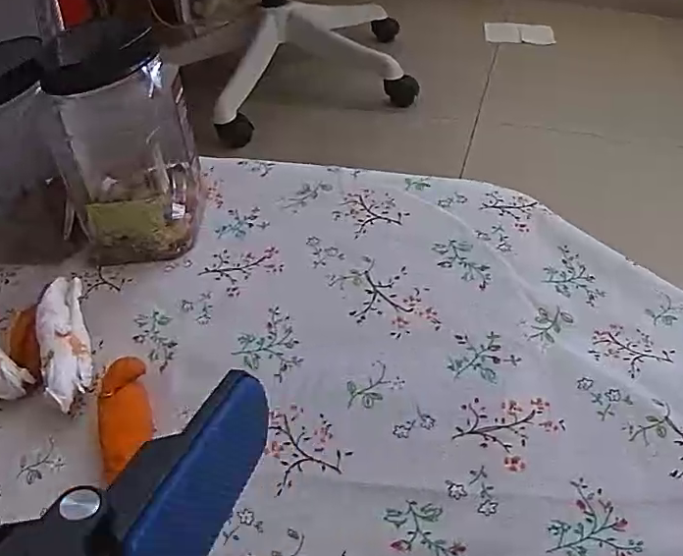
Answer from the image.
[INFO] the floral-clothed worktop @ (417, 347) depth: 362 mm
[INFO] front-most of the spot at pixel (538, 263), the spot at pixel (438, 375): the spot at pixel (438, 375)
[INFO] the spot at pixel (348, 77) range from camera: 1208 mm
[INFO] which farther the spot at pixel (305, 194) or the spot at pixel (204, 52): the spot at pixel (204, 52)
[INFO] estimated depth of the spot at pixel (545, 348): 357 mm
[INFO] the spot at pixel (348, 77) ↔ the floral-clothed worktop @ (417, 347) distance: 960 mm
